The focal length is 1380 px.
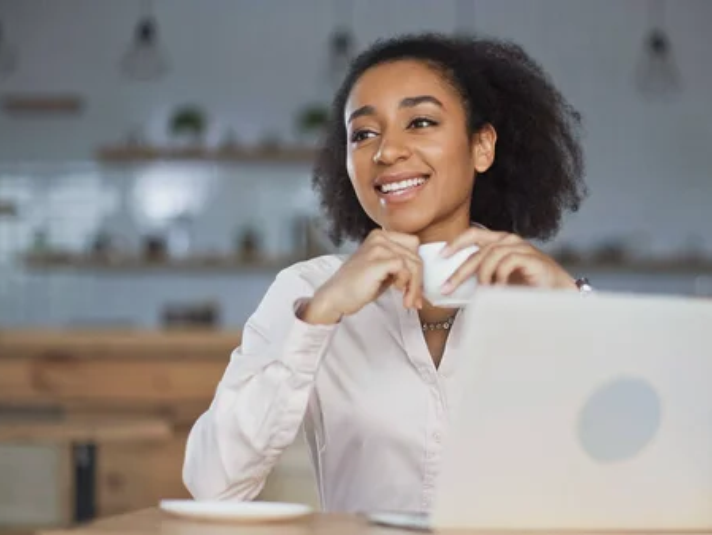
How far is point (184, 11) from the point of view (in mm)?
7197

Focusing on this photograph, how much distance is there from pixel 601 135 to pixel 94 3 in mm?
2722

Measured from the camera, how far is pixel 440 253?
129cm

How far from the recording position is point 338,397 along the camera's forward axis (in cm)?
170

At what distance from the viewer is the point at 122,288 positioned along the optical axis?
7.15 meters

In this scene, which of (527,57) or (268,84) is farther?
(268,84)

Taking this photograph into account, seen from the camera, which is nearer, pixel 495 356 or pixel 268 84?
pixel 495 356

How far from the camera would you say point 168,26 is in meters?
7.18

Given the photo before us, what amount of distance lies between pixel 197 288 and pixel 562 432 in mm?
6232

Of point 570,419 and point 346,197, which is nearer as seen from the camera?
point 570,419

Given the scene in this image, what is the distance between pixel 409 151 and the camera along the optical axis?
168 centimetres

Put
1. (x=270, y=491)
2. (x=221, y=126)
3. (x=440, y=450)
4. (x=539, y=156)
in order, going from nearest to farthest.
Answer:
(x=440, y=450), (x=539, y=156), (x=270, y=491), (x=221, y=126)

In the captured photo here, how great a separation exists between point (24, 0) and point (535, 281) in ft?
20.9

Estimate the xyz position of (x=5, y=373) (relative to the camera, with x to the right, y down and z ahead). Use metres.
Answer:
(-1.18, 0.36, 4.70)

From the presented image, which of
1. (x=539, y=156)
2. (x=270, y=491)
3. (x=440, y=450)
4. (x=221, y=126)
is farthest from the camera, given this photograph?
(x=221, y=126)

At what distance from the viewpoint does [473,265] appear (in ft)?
4.13

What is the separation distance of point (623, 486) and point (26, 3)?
6.71m

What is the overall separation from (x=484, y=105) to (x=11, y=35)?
19.0 ft

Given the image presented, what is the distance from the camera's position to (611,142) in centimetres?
716

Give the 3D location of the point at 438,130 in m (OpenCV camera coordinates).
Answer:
(0.10, -0.17, 1.72)

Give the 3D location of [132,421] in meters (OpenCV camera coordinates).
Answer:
(-0.56, 0.39, 3.48)

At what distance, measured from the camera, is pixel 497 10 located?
7.22 meters

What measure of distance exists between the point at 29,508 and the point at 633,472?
4145mm
